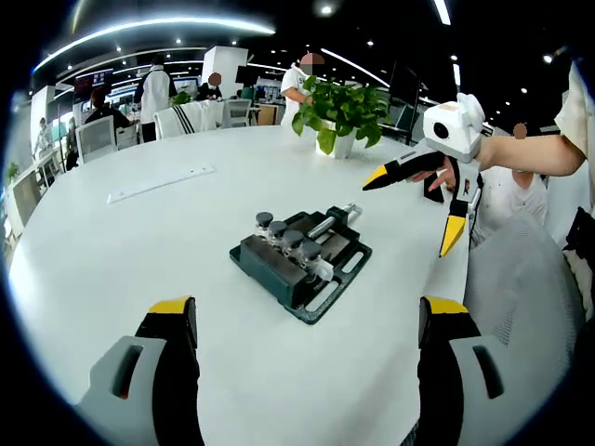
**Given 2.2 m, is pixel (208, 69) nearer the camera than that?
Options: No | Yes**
No

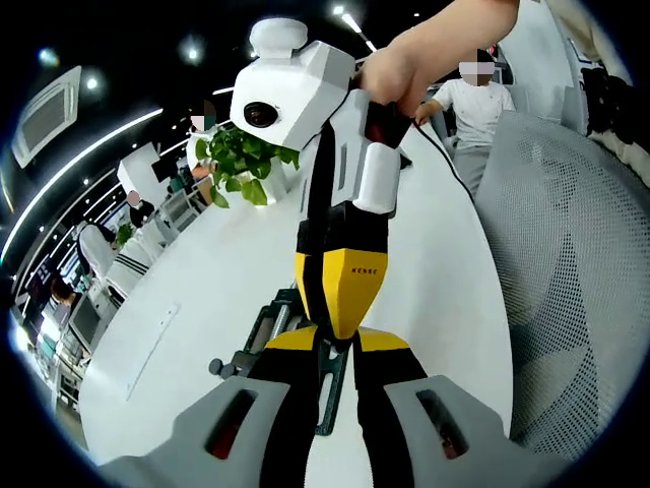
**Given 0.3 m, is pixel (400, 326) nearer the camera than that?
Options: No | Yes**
Yes

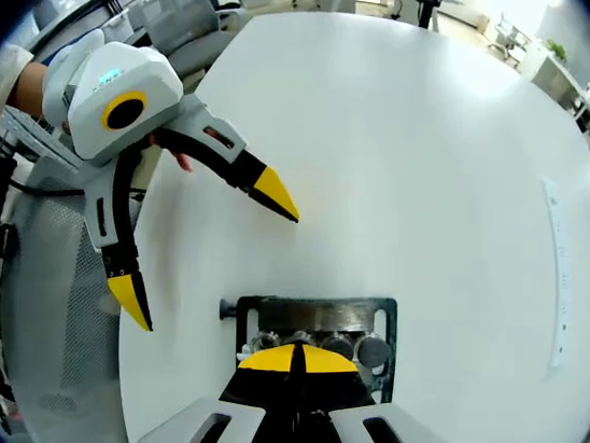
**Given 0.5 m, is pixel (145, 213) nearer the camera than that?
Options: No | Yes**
Yes

